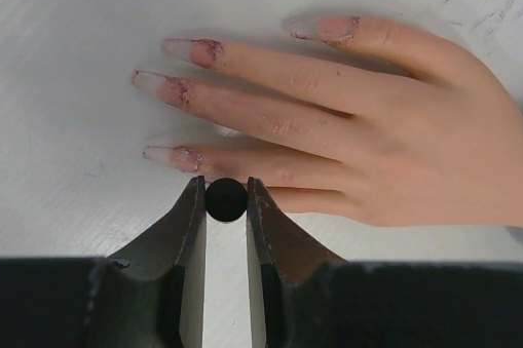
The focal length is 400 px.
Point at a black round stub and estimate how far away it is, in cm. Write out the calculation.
Location: (226, 196)
Opposite edges: (226, 178), (226, 222)
Span in pixels = 222 - 178 = 44 px
Real span ~ 1.6 cm
Distance from the camera = focal length * real span / span in pixels = 400 * 1.6 / 44 = 14.5 cm
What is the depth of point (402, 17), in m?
0.18
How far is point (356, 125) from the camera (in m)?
0.16
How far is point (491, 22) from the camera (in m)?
0.20
